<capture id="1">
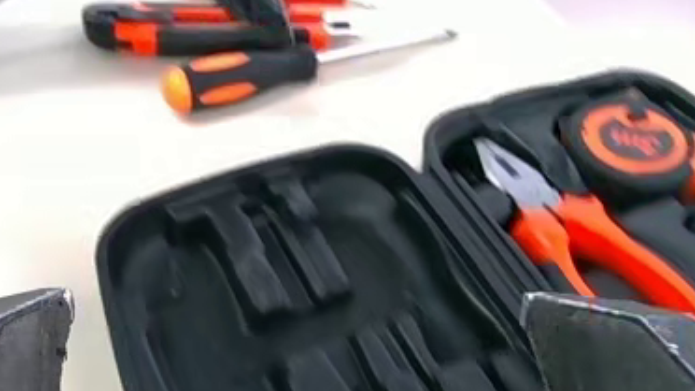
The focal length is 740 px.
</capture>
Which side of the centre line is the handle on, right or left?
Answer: Left
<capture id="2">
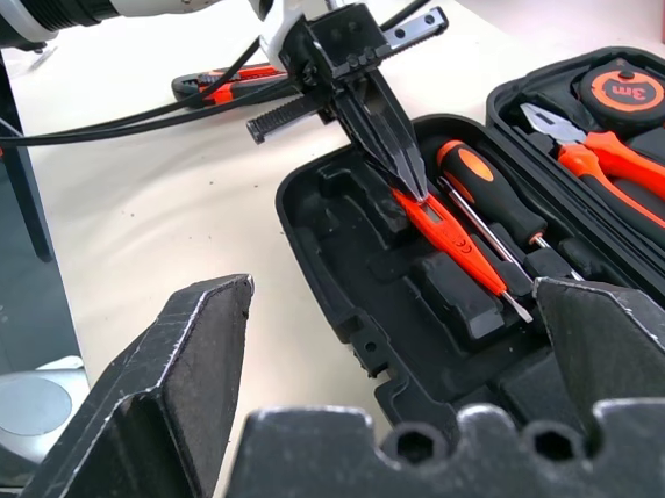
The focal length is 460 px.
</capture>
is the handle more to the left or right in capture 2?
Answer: Right
